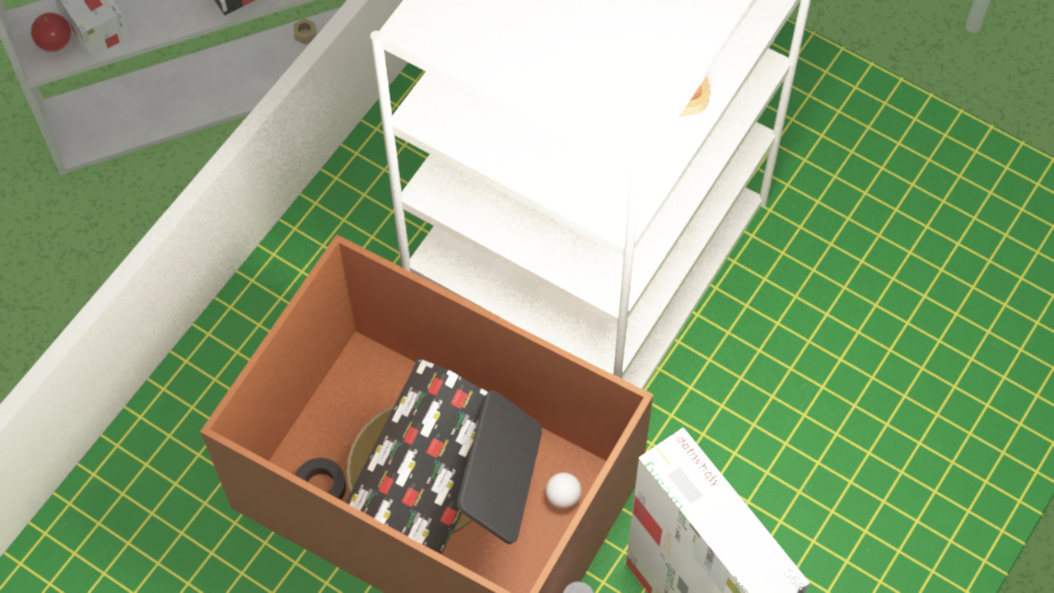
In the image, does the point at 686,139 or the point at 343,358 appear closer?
the point at 686,139

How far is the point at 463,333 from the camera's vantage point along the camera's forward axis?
2.058 meters

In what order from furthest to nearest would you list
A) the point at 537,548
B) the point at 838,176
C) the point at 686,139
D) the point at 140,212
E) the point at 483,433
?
the point at 140,212, the point at 838,176, the point at 537,548, the point at 483,433, the point at 686,139

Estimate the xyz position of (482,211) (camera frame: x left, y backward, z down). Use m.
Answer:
(0.046, -1.945, -0.087)

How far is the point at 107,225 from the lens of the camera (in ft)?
10.880

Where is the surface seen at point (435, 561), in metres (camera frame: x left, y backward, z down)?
(0.090, -1.874, 0.260)

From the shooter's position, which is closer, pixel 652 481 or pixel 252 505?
pixel 652 481

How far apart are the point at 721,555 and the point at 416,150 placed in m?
0.768

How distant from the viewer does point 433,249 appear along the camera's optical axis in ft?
6.860

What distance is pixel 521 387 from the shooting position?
2.098 m

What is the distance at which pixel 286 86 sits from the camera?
2139 millimetres

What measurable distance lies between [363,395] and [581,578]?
330mm

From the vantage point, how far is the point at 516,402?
214.2cm

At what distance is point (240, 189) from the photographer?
2.155 metres

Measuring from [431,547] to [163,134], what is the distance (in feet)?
5.226

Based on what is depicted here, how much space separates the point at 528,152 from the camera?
1807mm

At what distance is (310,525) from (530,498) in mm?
261
